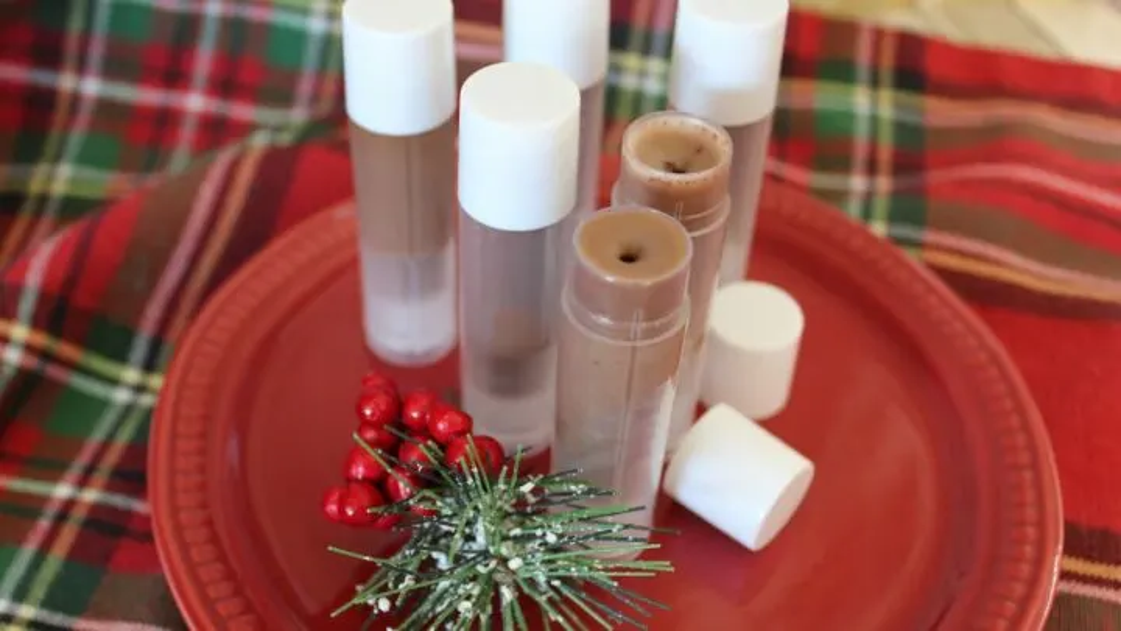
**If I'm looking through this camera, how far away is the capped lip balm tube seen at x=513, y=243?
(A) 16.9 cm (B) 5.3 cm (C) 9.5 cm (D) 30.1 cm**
(D) 30.1 cm

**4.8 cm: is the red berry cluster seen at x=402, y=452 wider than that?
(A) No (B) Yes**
(A) No

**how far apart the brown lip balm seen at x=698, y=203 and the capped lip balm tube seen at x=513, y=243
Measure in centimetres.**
2.8 cm.

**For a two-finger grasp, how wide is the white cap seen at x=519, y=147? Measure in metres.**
0.017 m.

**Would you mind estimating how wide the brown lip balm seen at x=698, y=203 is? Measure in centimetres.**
1.6 cm.

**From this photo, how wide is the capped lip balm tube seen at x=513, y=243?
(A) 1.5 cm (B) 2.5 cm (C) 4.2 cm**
(A) 1.5 cm

